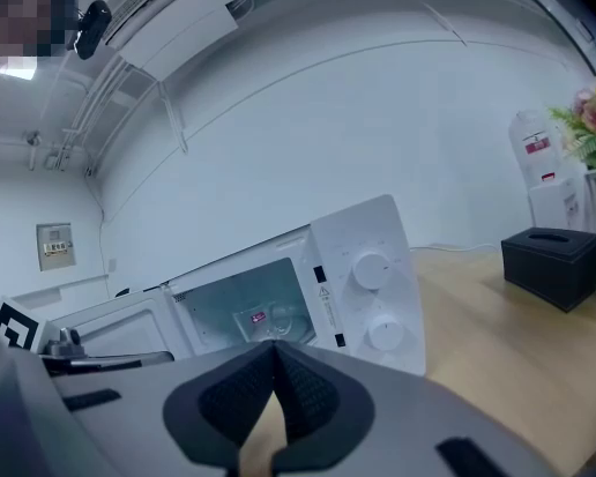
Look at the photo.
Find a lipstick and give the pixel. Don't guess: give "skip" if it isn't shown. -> skip
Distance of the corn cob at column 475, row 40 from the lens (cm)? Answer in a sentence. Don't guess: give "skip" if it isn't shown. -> skip
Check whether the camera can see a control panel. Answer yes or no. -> Yes.
